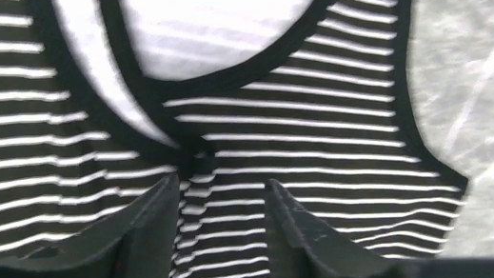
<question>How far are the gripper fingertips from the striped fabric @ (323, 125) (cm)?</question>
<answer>~9.9cm</answer>
